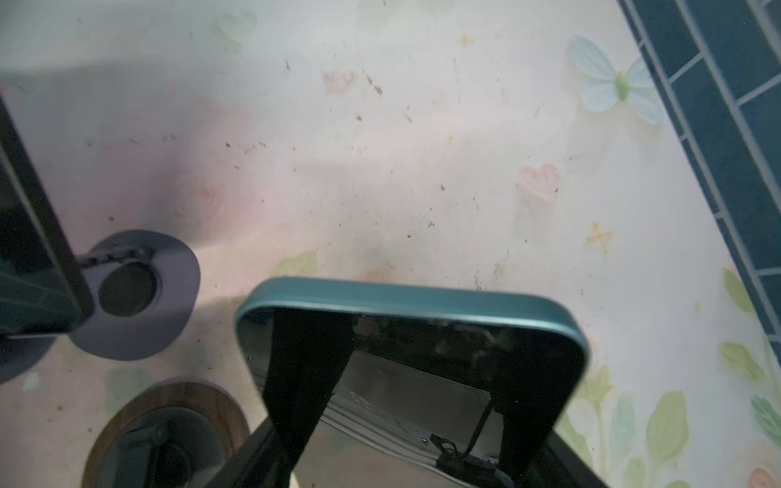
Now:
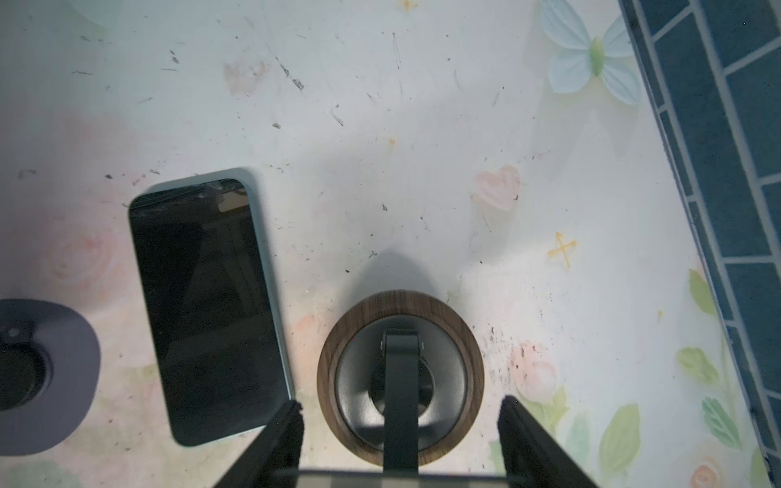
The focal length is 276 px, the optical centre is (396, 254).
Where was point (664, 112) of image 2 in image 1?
[685, 140]
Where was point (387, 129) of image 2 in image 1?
[446, 128]
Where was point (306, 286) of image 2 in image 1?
[374, 245]
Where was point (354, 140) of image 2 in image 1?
[419, 133]
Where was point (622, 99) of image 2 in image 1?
[647, 120]
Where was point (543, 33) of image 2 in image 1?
[575, 65]
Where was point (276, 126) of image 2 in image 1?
[358, 118]
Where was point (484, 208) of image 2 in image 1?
[528, 196]
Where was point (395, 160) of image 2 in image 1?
[453, 151]
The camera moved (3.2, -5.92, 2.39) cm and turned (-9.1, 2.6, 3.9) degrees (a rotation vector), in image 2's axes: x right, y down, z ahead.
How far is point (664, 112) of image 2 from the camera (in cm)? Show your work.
Same point in image 1: (685, 140)
Lens distortion: small
Without the rotation = (685, 140) rotated by (9.1, -2.6, -3.9) degrees = (673, 71)
Parallax in y = 71 - 112 = -41 px
Pixels from centre = 71 - 254 = -183 px
Depth = (focal length × move down - pixels from centre × move ahead) / parallax = (276 × (-5.92) - (-183) × 2.39) / (-41) = (-1633.92 - (-437.37)) / (-41) = -1196.55 / (-41) = 29.2 cm
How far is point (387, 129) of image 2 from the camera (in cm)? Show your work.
Same point in image 1: (446, 128)
Lens distortion: small
Without the rotation = (446, 128) rotated by (9.1, -2.6, -3.9) degrees = (426, 68)
Parallax in y = 68 - 129 = -61 px
Pixels from centre = 68 - 254 = -186 px
Depth = (focal length × move down - pixels from centre × move ahead) / parallax = (276 × (-5.92) - (-186) × 2.39) / (-61) = (-1633.92 - (-444.54)) / (-61) = -1189.38 / (-61) = 19.5 cm
